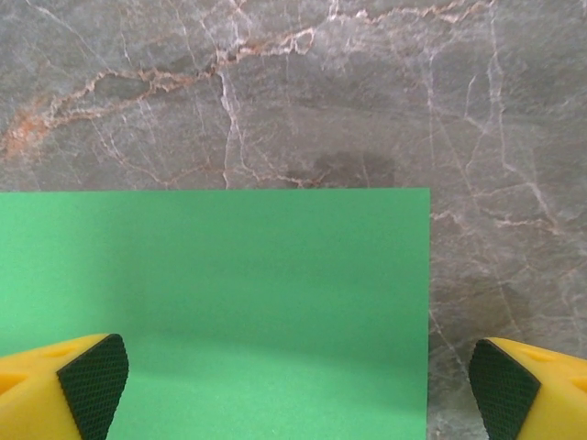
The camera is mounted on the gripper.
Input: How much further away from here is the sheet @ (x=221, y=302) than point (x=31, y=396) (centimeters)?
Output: 3.8 cm
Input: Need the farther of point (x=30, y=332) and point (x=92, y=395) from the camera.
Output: point (x=30, y=332)
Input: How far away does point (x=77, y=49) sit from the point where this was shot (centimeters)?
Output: 10.2 cm
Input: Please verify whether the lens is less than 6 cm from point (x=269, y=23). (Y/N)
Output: N
